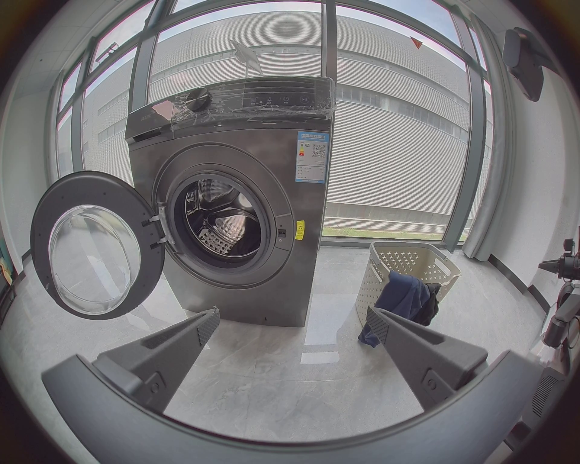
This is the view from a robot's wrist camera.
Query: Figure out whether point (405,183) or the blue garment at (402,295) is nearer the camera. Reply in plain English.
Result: The blue garment at (402,295) is closer.
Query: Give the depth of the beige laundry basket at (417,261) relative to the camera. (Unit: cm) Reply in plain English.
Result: Looks like 64.5 cm.
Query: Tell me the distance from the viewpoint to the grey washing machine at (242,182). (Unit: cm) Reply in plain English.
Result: 35.7 cm from the camera.
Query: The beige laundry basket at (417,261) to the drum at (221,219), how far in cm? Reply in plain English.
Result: It comes to 95.1 cm.
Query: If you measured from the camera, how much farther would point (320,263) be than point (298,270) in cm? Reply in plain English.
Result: It's 58.5 cm farther away.
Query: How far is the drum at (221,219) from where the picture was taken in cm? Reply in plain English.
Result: Maybe 64.1 cm.
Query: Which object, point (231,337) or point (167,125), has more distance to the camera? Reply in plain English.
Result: Point (231,337), by depth.
